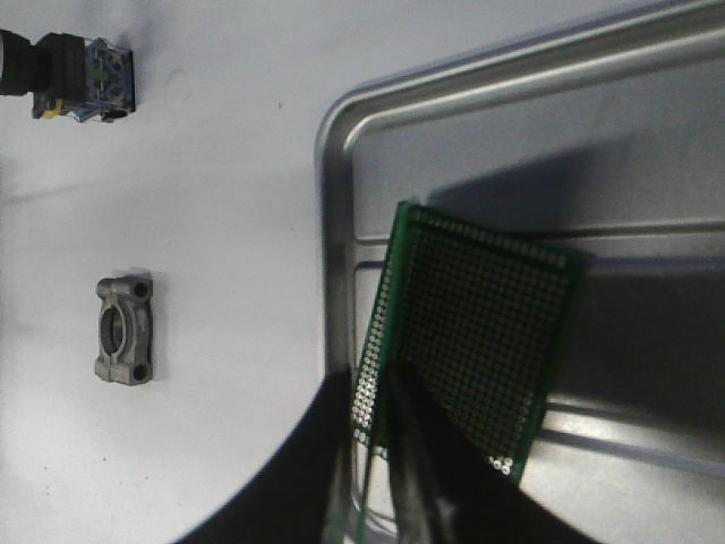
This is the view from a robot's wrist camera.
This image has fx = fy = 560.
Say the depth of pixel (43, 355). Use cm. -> 37.4 centimeters
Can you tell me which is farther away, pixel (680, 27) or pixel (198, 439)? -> pixel (198, 439)
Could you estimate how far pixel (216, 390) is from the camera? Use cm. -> 24.4 centimeters
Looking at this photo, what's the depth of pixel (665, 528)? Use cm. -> 12.7 centimeters
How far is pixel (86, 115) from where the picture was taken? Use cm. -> 28.4 centimeters
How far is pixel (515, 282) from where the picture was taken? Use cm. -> 14.8 centimeters
